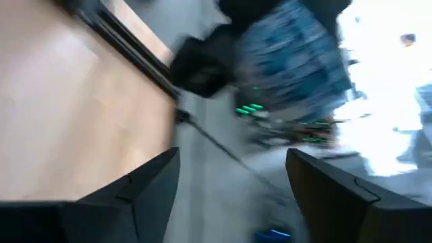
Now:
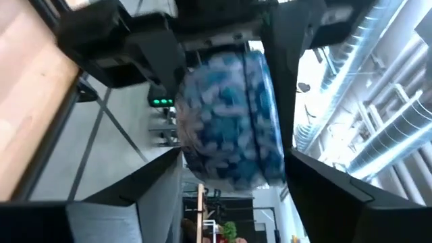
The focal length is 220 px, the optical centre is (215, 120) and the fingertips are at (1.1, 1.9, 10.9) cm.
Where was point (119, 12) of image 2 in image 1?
[194, 42]
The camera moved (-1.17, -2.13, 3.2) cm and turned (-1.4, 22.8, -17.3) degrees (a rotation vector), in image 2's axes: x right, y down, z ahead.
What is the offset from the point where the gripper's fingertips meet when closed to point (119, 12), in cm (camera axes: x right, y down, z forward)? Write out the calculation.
In image 1: (194, 42)
Lens distortion: small
Corrected for the turn = (194, 42) rotated by (1.4, -22.8, 17.3) degrees = (127, 10)
Shift in x = 127 - 119 = 8 px, too small to triangulate
Estimated depth ~ 12.3 cm
Right of the camera = (x - centre x) * depth / focal length = (119 - 215) * 12.3 / 220 = -5.4 cm
Down from the camera = (y - centre y) * depth / focal length = (12 - 120) * 12.3 / 220 = -6.0 cm
Offset = (right, down, depth) - fingertips = (-5.4, -6.0, 12.3) - (1.1, 1.9, 10.9) = (-6.5, -7.9, 1.4) cm
Would the fingertips close on that exact spot? no
